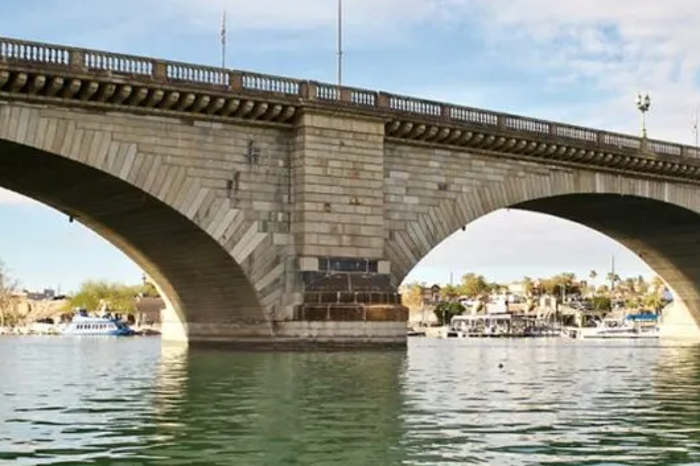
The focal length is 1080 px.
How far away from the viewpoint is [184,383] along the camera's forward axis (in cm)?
2799

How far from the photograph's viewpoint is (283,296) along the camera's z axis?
40.8 meters

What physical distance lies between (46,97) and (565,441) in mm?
24676

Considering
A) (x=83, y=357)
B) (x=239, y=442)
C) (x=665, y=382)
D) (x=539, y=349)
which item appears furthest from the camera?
(x=539, y=349)

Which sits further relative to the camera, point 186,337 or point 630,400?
point 186,337

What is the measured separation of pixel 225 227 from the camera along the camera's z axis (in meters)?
39.6

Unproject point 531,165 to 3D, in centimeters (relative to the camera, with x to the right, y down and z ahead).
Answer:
(832, -308, 4936)

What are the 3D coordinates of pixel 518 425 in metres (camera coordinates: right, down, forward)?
(2.82, 3.23, 17.96)

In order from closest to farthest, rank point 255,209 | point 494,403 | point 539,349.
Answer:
point 494,403
point 255,209
point 539,349

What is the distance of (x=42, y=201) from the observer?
4373cm

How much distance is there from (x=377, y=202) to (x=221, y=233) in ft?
21.4

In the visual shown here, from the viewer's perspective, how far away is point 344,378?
28.4m

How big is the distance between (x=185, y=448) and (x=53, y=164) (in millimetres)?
24193

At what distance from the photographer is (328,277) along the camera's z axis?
40848 mm

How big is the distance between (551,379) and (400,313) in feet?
35.2

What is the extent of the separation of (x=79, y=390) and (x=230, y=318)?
51.7ft

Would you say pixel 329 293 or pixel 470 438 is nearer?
pixel 470 438

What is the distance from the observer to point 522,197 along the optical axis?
4894 cm

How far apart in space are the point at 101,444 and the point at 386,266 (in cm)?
2743

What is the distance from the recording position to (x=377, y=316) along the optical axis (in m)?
41.1

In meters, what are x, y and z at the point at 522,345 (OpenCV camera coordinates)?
(12.66, 8.25, 78.94)

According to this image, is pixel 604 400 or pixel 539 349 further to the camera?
pixel 539 349

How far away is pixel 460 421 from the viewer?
731 inches
